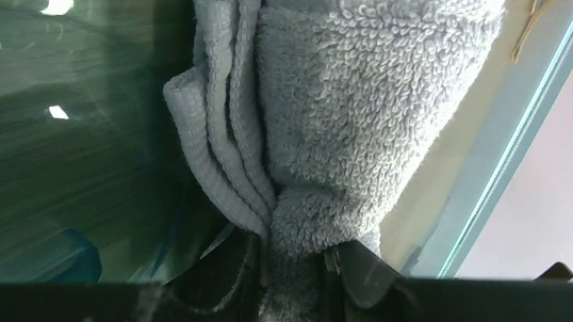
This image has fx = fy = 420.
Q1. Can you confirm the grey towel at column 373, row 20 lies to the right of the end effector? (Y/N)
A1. Y.

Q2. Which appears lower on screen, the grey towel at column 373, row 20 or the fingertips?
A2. The fingertips.

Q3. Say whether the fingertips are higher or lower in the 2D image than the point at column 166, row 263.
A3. Higher.

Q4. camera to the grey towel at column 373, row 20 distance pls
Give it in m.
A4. 0.083

